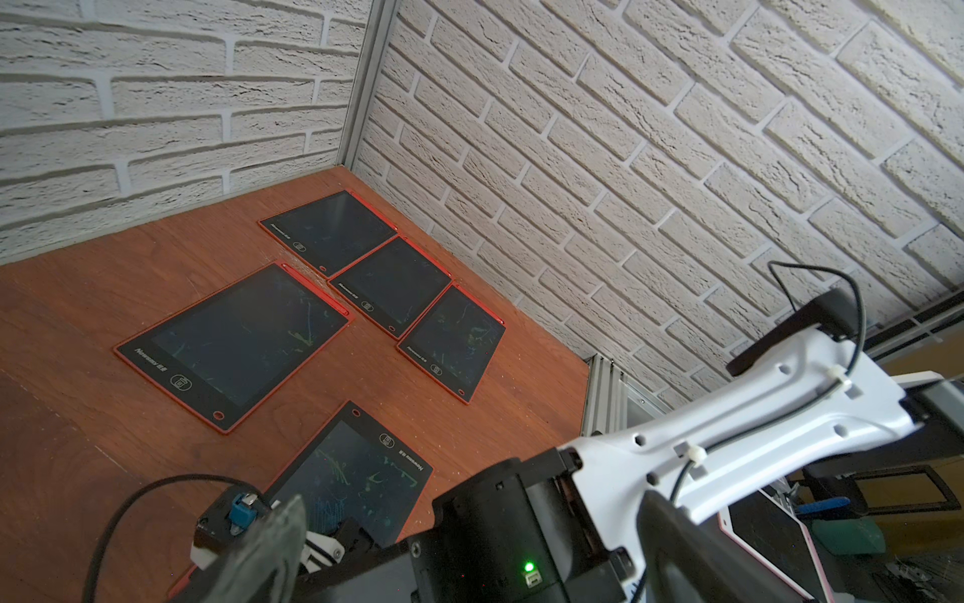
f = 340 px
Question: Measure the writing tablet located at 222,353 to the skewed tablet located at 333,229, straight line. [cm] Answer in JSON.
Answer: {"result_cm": 28}

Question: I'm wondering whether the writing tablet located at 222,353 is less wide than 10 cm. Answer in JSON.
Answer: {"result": false}

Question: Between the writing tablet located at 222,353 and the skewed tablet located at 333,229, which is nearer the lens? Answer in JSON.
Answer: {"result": "writing tablet"}

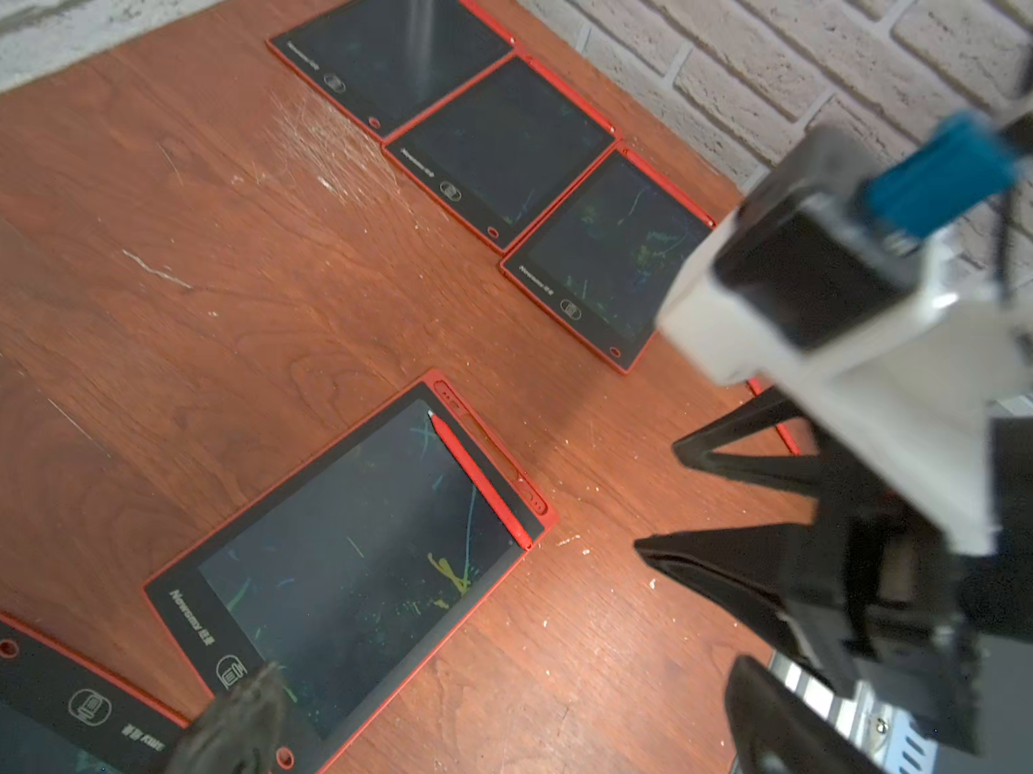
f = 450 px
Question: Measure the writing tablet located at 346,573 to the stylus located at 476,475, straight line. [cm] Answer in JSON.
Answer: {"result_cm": 10}

